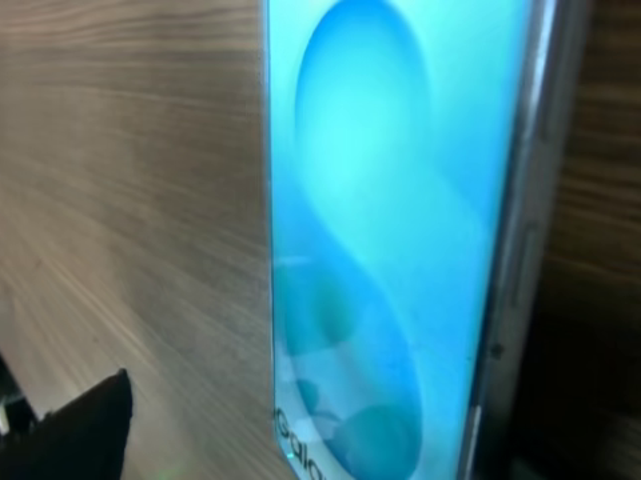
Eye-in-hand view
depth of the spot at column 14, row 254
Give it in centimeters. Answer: It's 36.2 centimeters away.
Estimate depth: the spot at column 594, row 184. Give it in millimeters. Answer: Its depth is about 71 millimeters.
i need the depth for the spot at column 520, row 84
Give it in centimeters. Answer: About 5.8 centimeters from the camera.
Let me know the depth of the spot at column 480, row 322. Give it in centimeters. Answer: 6.8 centimeters.
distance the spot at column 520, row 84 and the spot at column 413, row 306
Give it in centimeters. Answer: 3.7 centimeters
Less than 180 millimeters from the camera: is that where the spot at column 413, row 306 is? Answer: yes
